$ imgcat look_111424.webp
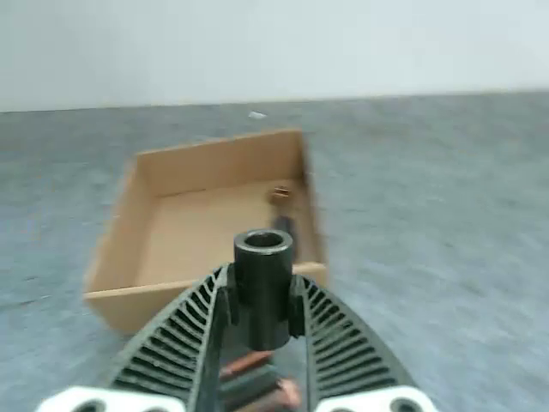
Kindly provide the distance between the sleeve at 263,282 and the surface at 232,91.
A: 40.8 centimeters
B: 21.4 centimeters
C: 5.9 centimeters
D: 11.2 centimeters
A: 40.8 centimeters
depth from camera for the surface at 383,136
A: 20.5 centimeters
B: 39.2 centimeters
B: 39.2 centimeters
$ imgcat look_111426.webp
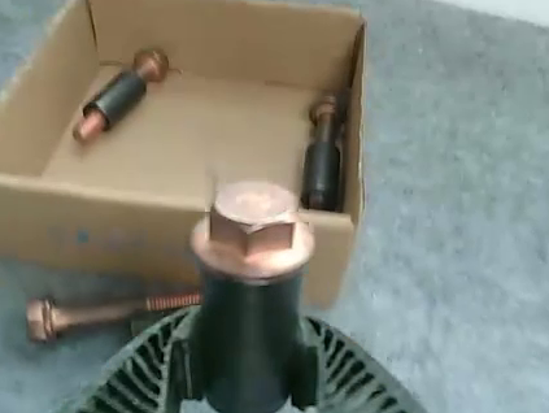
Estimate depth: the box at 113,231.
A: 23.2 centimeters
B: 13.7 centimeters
A: 23.2 centimeters
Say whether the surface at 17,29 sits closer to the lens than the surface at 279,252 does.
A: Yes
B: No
B: No
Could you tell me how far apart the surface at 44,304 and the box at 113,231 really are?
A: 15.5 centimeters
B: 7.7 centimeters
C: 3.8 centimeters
C: 3.8 centimeters
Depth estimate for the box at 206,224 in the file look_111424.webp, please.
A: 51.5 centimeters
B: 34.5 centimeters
B: 34.5 centimeters
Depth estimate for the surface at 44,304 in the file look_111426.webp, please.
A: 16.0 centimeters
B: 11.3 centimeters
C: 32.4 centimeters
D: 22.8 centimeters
D: 22.8 centimeters
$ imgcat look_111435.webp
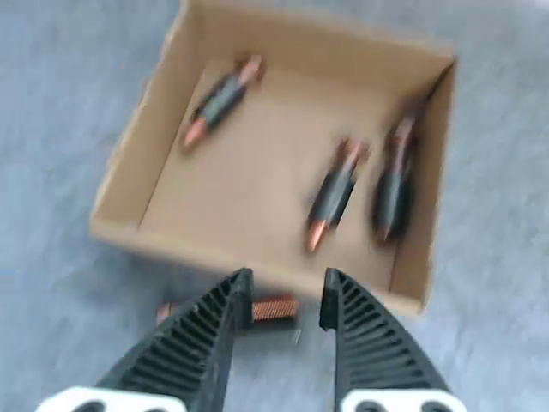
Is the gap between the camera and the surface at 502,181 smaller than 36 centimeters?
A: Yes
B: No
A: Yes
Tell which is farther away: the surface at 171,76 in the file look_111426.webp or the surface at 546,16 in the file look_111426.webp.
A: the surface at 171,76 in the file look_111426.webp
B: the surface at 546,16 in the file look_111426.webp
B: the surface at 546,16 in the file look_111426.webp
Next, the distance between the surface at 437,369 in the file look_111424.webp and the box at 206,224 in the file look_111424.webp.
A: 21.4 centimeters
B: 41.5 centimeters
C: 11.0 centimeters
A: 21.4 centimeters
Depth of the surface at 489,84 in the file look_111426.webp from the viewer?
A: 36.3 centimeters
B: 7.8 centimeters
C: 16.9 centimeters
A: 36.3 centimeters
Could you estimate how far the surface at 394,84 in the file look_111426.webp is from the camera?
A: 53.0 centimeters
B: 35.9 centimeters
B: 35.9 centimeters
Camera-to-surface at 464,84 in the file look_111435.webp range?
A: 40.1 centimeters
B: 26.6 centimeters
B: 26.6 centimeters
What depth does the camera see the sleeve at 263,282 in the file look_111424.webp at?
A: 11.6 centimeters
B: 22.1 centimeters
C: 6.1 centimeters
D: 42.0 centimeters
A: 11.6 centimeters
